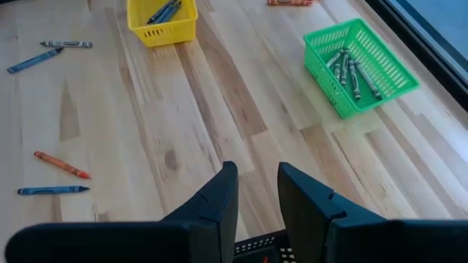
**Output the position of the orange crayon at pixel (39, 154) relative to the camera: x, y, z in inches, axes x right, y down, z forward.**
-11.3, 1.3, 13.4

